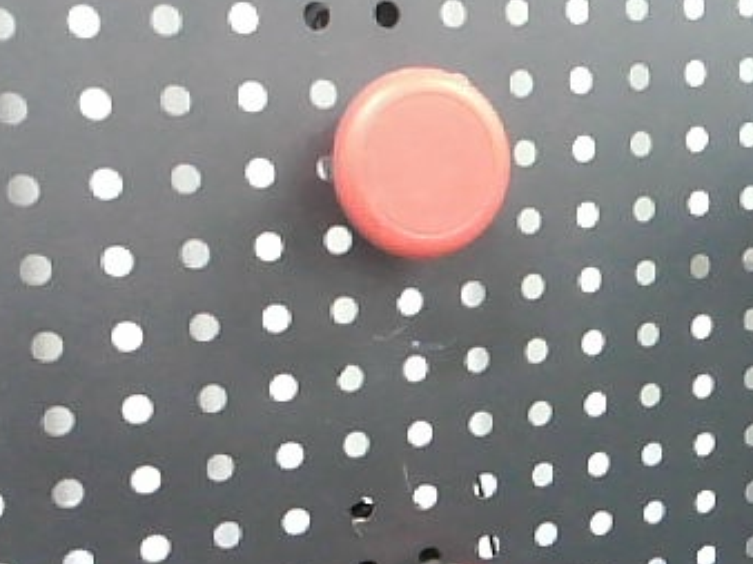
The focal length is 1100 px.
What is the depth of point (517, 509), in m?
0.280
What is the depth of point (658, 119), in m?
0.273
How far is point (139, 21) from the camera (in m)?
0.226
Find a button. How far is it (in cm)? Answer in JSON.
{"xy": [422, 143], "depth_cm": 23.0}
